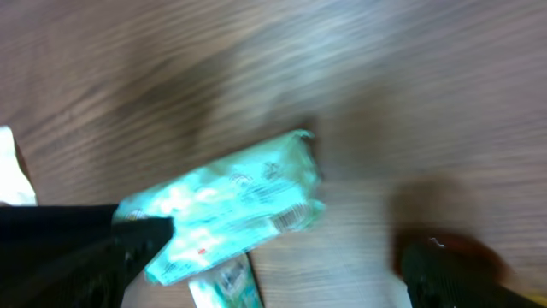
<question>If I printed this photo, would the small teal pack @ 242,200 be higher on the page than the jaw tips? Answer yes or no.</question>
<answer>Yes</answer>
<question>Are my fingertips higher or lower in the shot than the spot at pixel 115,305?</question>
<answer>Higher</answer>
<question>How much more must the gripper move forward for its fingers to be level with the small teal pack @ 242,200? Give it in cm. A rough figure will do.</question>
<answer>~6cm</answer>
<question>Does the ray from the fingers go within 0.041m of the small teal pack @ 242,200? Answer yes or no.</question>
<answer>Yes</answer>
